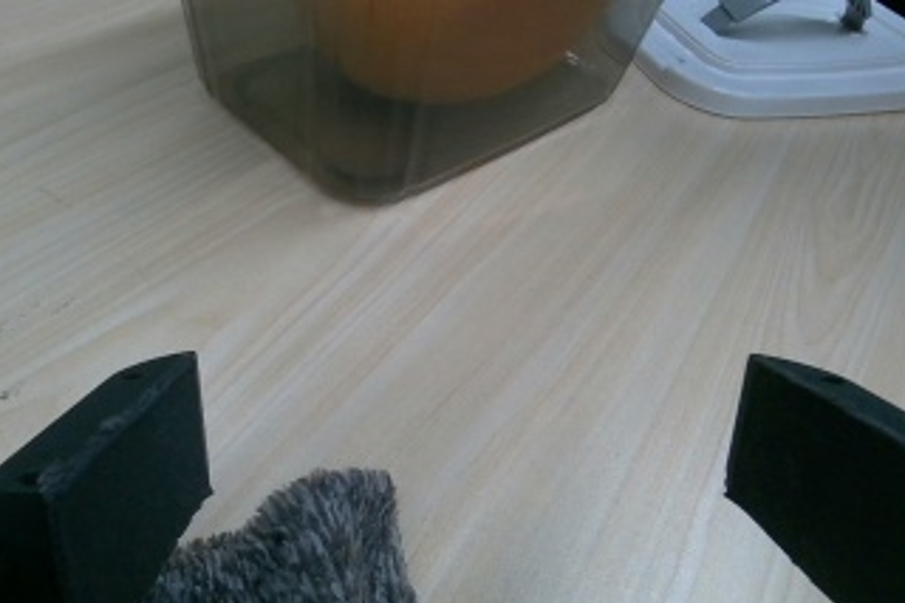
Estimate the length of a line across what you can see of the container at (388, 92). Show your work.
True size ≈ 18.5 cm
Opposite edges: (222, 101), (598, 101)
Size in the image = 598 - 222 = 376 px
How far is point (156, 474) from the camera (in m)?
0.08
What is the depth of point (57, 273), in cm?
20.6
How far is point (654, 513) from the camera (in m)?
0.18
